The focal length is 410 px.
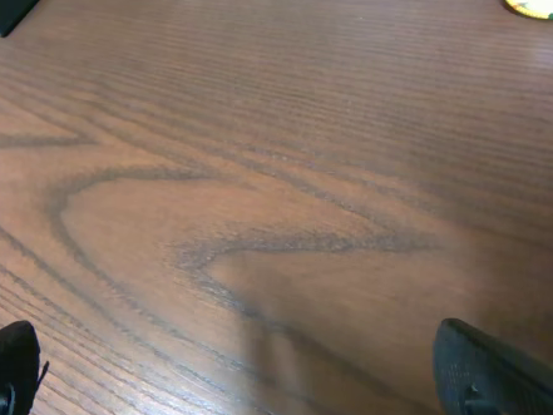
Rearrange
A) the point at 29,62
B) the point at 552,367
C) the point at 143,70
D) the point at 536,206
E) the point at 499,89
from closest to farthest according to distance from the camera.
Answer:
the point at 552,367
the point at 536,206
the point at 499,89
the point at 143,70
the point at 29,62

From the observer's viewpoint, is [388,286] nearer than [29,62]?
Yes

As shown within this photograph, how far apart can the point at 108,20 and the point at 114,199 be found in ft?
0.504

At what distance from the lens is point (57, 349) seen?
18.4 centimetres

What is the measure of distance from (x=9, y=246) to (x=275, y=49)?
193 mm

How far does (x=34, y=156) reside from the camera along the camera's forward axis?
23.9 cm

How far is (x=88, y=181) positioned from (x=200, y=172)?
68 millimetres

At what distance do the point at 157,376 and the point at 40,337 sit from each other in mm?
65

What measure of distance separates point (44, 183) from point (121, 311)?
0.098 m

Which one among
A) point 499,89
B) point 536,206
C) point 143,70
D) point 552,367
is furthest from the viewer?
point 143,70

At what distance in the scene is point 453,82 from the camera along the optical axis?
0.219 m

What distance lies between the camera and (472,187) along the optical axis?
193 millimetres

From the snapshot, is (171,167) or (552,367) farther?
(171,167)

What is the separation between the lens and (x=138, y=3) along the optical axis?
0.943 feet

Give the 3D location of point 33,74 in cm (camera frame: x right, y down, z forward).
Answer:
(-17.4, -9.5, 27.2)

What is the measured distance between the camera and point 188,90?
9.55 inches

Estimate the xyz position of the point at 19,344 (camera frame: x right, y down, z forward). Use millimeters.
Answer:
(-56, 30, 82)

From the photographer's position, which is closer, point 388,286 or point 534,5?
point 388,286

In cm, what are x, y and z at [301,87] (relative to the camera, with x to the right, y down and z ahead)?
(1.4, -6.8, 23.2)

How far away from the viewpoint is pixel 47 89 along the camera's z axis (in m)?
0.262

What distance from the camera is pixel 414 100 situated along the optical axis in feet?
0.713

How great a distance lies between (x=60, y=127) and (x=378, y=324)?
217 mm

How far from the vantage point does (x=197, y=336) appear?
0.179 m
